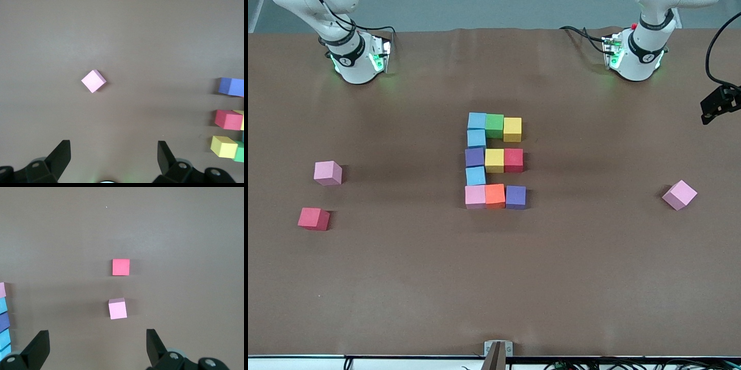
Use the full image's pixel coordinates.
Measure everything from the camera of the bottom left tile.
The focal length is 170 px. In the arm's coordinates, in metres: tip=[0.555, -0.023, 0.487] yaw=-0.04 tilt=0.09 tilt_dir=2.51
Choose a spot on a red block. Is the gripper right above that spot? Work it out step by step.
Red block: pixel (121, 266)
Where the gripper would land: (115, 279)
Offset right in the picture ~ 0.024 m
Offset up in the picture ~ 0.051 m
Picture right, in the arm's axes = (cos(yaw), sin(yaw)) = (cos(-0.04), sin(-0.04)) = (0.999, -0.040)
Picture up, in the arm's axes = (-sin(yaw), cos(yaw)) = (0.040, 0.999)
Move = offset right * picture right + offset up * picture up = 0.024 * (0.999, -0.040) + 0.051 * (0.040, 0.999) = (0.026, 0.050) m
Goal = tip + move = (0.555, -0.023) + (0.026, 0.050) = (0.581, 0.027) m
Length of the move = sqrt(0.026**2 + 0.050**2) = 0.056 m
Lined up (within 0.02 m)? 0.056 >= 0.02, so no
